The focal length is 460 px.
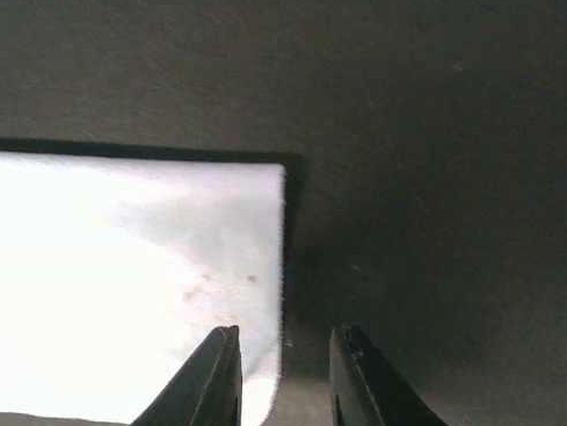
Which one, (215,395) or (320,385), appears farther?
(320,385)

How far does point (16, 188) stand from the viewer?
0.113m

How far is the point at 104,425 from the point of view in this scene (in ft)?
0.408

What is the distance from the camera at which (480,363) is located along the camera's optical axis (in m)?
0.115

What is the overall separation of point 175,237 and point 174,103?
3.3cm

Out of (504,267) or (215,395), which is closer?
(215,395)

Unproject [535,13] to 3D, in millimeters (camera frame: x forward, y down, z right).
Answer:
(101, -45, 57)

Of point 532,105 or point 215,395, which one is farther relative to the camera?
point 532,105

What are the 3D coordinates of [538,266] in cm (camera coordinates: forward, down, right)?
(11.0, 1.3, 6.1)

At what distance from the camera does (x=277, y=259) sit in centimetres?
11.2

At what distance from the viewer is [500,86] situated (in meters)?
0.104

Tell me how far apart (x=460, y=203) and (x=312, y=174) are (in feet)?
0.118

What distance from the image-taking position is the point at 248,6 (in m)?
0.104

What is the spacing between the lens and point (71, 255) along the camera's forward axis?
115 millimetres

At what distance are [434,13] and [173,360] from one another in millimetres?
106

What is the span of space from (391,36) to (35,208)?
9.7 cm

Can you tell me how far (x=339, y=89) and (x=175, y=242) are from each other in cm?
5.4

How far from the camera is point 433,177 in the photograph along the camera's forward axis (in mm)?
108

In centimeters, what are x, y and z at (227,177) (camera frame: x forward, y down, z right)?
(11.0, -0.9, -1.3)

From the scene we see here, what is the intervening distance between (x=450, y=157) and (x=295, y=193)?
0.038m

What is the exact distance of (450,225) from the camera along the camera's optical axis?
0.110 metres
